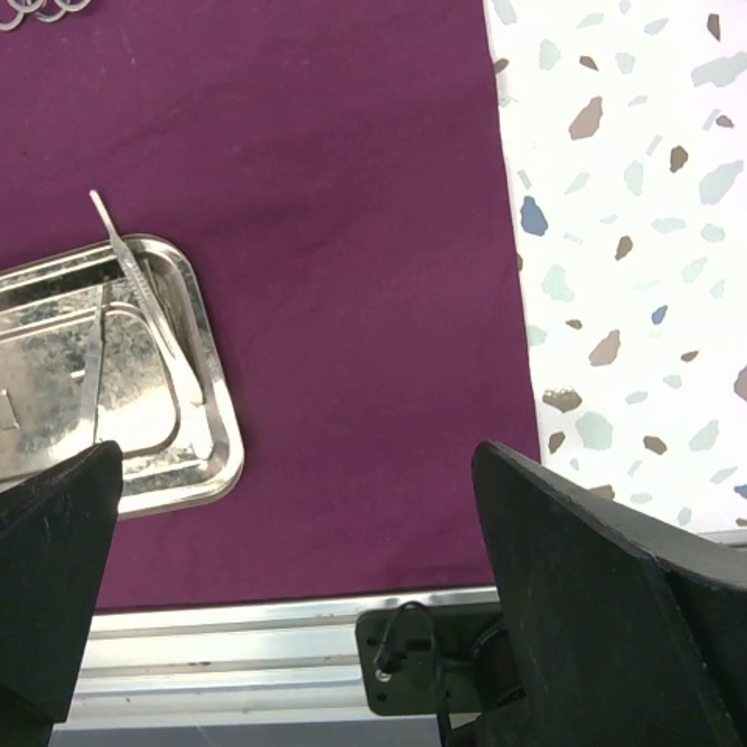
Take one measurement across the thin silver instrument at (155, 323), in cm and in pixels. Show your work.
Physical size: about 13.8 cm
Endpoints: (90, 192), (196, 405)
Size in pixels = sqrt((196 - 90)^2 + (405 - 192)^2) = 238 px
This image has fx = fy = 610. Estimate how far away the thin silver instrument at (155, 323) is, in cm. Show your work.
Depth = focal length * physical size / size in pixels = 610 * 13.8 / 238 = 35.4 cm
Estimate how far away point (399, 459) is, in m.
0.362
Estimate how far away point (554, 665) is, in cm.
10.2
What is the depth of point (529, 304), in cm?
33.3
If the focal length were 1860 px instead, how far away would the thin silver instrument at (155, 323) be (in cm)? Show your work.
Depth = focal length * physical size / size in pixels = 1860 * 13.8 / 238 = 107.8 cm
